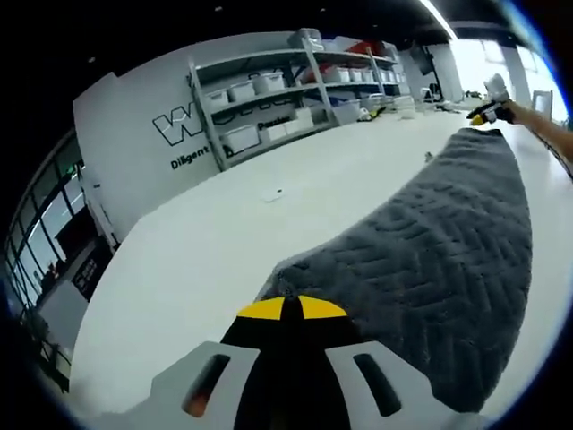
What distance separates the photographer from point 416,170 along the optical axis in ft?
0.80

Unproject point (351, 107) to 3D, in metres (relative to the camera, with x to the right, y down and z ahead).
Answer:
(0.837, -1.450, 2.204)

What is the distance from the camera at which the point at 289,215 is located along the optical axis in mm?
249

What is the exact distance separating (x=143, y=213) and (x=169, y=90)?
1.62 metres

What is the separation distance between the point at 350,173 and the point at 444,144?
0.28 meters

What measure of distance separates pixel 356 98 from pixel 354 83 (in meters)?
1.01

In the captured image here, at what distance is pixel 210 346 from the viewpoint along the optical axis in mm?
62

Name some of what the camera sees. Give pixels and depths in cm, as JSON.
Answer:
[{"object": "white desk", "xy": [223, 241], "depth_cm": 24.5}]

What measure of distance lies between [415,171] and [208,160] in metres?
2.44

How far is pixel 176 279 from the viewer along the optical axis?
195 millimetres

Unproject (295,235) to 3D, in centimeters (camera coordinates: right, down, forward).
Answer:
(0.5, 2.2, 20.6)

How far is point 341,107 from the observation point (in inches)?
84.59

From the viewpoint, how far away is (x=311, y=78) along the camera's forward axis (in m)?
2.56

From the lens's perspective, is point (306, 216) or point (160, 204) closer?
point (306, 216)

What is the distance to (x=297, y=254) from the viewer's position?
174mm

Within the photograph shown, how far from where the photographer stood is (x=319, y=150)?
55.7cm

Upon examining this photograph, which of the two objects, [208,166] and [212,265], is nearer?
[212,265]

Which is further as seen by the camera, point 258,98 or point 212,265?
point 258,98
